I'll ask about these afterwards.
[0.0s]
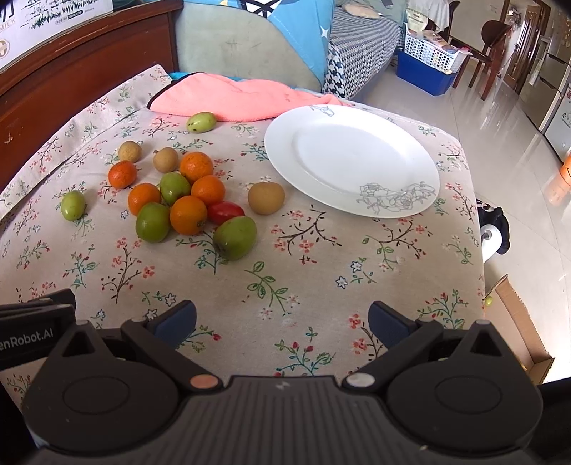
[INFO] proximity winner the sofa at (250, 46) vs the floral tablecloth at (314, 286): the floral tablecloth
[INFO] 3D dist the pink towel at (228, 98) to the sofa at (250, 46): 17.5 cm
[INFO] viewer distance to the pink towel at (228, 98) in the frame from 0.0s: 31.9 cm
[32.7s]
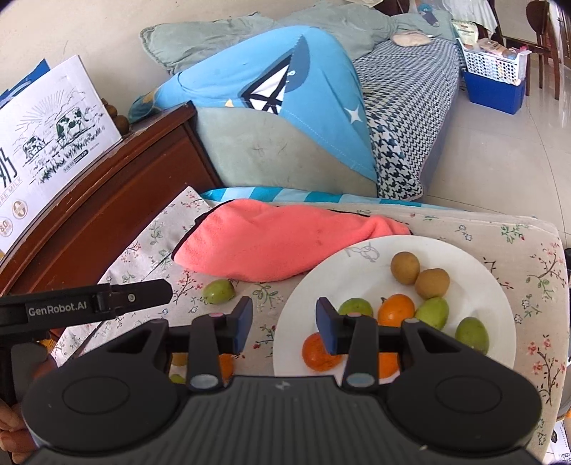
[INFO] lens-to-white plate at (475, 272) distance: 19.2 cm
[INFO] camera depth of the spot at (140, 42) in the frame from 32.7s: 57.7 cm
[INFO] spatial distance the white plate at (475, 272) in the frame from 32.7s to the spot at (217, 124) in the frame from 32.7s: 42.9 cm
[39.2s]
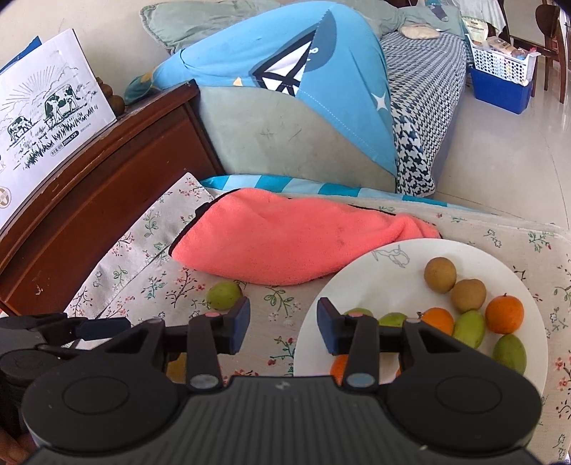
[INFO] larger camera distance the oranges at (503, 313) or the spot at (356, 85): the spot at (356, 85)
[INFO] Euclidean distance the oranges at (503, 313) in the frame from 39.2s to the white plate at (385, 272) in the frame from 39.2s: 10.9 cm
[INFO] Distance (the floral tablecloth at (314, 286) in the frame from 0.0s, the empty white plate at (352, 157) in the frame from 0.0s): 16.4 cm
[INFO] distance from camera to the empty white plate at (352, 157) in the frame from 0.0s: 28.3 cm
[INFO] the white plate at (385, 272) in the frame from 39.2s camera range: 21.5 cm
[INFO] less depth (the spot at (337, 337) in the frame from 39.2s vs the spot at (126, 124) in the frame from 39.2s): the spot at (337, 337) in the frame from 39.2s
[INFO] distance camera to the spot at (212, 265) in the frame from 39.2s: 28.1 cm
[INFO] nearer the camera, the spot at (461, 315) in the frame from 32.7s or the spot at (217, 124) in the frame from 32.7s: the spot at (461, 315) in the frame from 32.7s
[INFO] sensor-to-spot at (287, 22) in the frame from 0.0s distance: 32.6 cm
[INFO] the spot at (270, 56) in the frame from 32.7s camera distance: 27.1 cm
